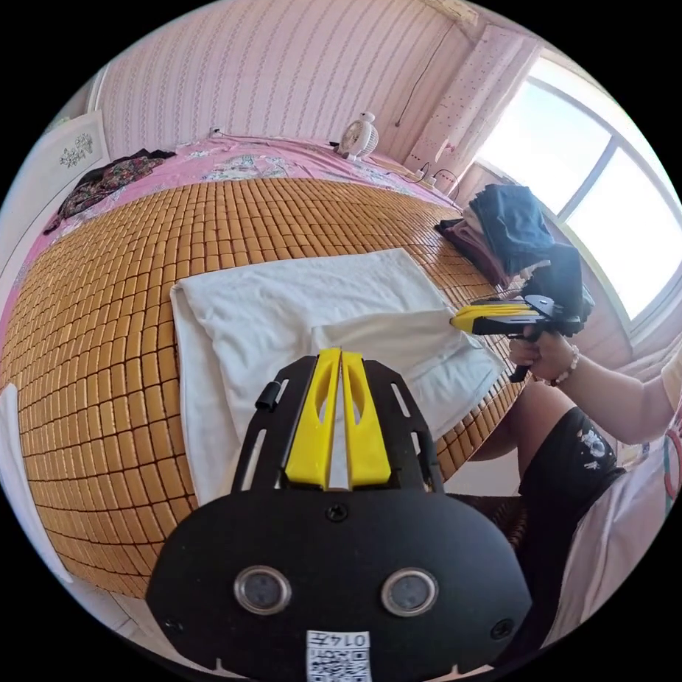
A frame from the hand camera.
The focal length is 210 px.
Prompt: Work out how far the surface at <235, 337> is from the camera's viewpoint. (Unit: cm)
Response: Maybe 21.4 cm.

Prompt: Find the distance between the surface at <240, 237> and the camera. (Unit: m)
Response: About 0.322 m from the camera.

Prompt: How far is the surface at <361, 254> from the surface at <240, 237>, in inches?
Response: It's about 9.0 in.

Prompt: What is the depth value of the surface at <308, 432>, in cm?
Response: Approximately 7.2 cm.

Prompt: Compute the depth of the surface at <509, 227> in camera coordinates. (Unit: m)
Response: The surface at <509, 227> sits about 0.408 m away.

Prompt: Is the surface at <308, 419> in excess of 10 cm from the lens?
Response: Nope

